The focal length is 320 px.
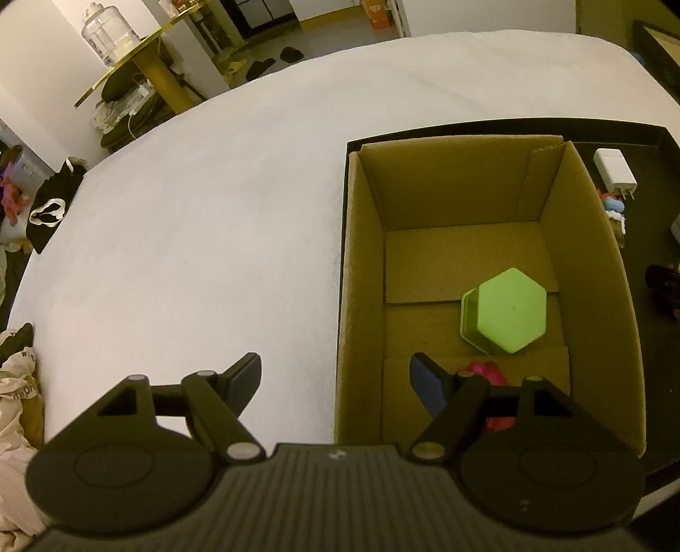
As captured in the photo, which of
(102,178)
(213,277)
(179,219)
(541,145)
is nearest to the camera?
(541,145)

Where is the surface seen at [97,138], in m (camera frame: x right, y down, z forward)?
(-1.180, -0.720, 1.112)

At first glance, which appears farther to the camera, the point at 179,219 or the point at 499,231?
the point at 179,219

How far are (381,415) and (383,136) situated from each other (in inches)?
9.80

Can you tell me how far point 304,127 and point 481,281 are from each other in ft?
1.06

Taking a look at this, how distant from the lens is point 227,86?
5.073 feet

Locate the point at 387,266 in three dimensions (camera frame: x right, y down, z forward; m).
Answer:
(0.040, -0.014, 0.246)

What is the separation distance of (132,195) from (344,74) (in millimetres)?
463

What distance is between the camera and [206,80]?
136.9 cm

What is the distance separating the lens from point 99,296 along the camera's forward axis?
1.352 feet

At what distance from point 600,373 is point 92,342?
57.8cm

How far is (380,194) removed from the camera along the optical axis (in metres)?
0.22

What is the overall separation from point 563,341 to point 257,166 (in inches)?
15.61

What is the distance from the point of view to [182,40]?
44.10 inches

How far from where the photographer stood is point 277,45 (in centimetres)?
186.8

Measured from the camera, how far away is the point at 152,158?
57.1 centimetres

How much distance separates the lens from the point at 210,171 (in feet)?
1.43

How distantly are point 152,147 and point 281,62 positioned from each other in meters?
1.52

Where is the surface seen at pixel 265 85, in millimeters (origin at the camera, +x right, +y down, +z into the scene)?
(-141, -395, 531)

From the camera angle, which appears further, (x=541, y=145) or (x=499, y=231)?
(x=499, y=231)

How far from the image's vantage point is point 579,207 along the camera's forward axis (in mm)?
150

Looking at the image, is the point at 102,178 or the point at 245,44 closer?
the point at 102,178

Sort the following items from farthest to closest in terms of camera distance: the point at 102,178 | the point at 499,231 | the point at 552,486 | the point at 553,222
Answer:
the point at 102,178, the point at 499,231, the point at 553,222, the point at 552,486
